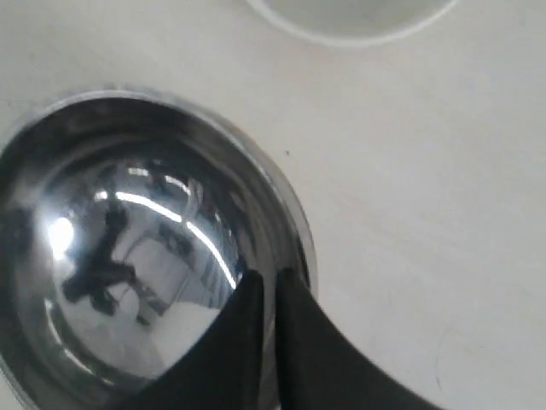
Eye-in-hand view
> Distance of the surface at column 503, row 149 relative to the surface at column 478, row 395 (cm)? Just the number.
13.0
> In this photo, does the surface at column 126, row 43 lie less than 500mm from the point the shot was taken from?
Yes.
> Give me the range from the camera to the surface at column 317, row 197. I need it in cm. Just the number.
23.8
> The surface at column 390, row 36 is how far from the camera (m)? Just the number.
0.190
